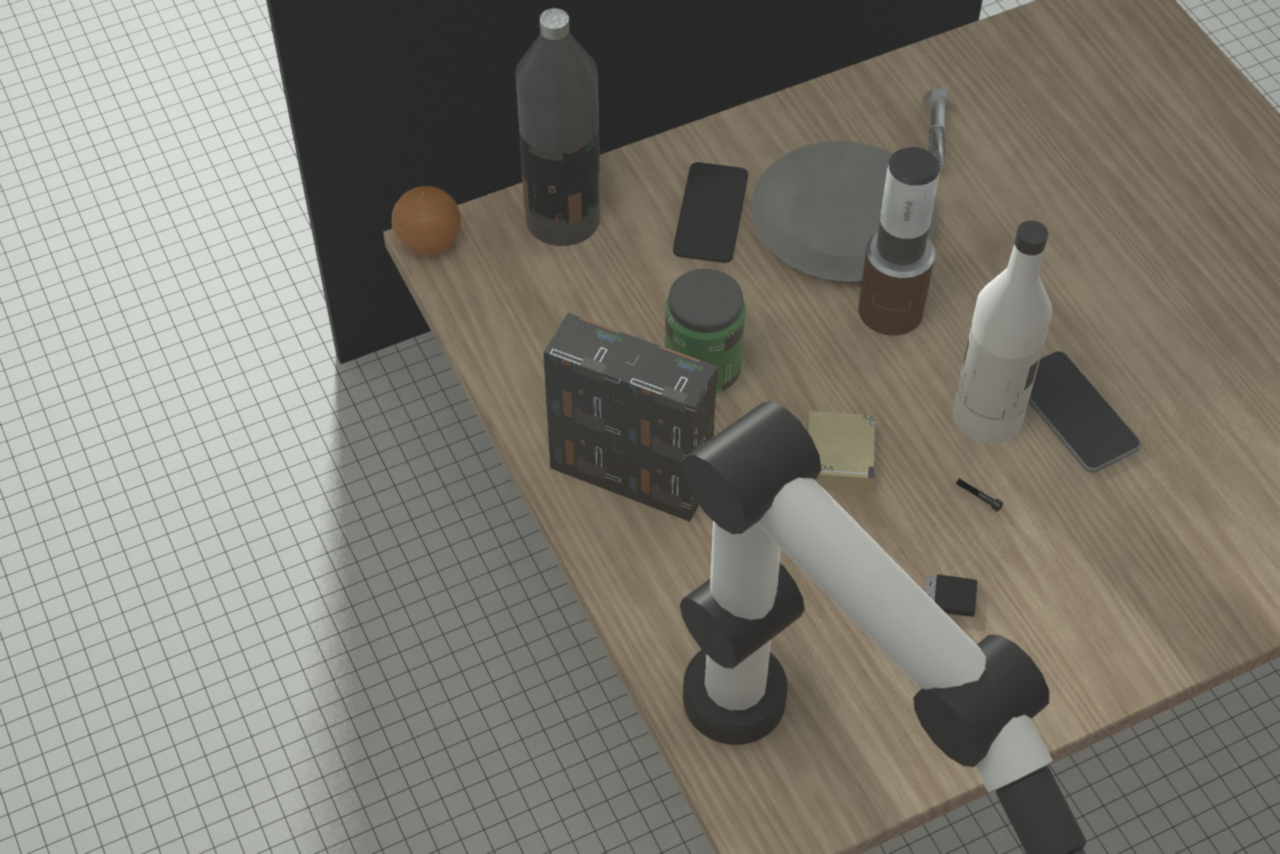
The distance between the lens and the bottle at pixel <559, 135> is 217 centimetres.
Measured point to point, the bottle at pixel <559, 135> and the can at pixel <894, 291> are 40 centimetres apart.
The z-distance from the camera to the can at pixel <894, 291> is 218 centimetres.
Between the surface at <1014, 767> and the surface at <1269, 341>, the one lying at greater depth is the surface at <1269, 341>.
